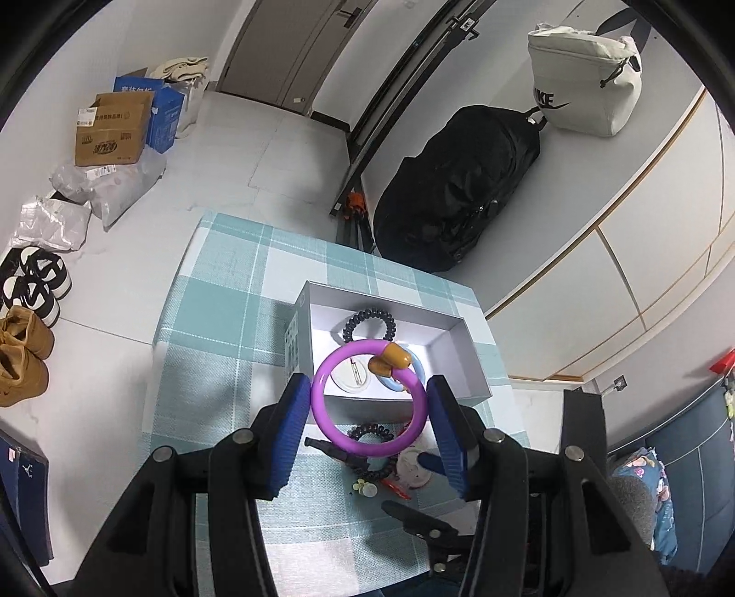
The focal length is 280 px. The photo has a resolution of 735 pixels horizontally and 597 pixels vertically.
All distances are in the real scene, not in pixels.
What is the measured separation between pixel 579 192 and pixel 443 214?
284 mm

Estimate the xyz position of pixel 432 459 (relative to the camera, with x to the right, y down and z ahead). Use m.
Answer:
(0.056, 0.124, 0.213)

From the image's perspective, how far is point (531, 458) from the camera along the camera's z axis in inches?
2.68

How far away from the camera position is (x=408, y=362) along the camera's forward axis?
12.0 cm

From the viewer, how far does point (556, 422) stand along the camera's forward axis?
1.214m

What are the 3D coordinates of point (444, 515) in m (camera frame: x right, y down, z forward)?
(0.074, 0.194, 0.212)

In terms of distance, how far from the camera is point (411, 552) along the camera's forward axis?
0.577 feet

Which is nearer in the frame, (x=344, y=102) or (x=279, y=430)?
(x=279, y=430)

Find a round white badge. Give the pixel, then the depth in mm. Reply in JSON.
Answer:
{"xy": [352, 377], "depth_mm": 261}

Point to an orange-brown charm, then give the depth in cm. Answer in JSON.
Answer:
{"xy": [389, 358], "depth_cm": 11.9}

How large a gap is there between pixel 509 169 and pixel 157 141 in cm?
124.8

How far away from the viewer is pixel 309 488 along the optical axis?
0.181 meters

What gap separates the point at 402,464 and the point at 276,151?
159.1 cm

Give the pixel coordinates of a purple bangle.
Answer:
(370,399)

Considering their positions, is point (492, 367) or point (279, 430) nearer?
point (279, 430)

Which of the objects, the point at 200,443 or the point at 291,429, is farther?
the point at 200,443

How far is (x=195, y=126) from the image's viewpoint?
1.102 meters

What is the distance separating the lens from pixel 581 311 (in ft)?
2.033

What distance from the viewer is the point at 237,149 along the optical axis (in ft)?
3.797

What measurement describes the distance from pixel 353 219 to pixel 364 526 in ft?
3.722
